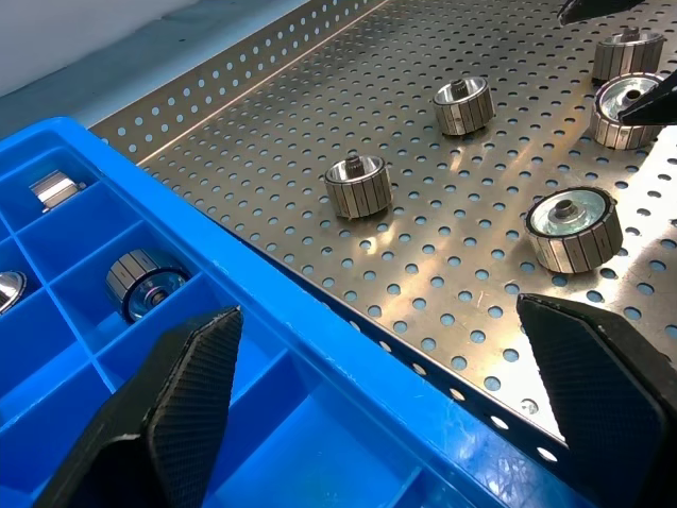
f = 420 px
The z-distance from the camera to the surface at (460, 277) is 21.4 centimeters.
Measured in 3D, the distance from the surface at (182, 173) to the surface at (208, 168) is 2.3 centimeters.
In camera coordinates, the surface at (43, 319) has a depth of 19.0 centimeters.
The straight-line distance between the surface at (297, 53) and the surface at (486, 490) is 45.1 centimeters.
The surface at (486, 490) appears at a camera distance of 8.9 centimeters.
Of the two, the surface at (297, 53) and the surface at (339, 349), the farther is the surface at (297, 53).
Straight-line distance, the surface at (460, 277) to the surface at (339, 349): 11.5 centimeters.
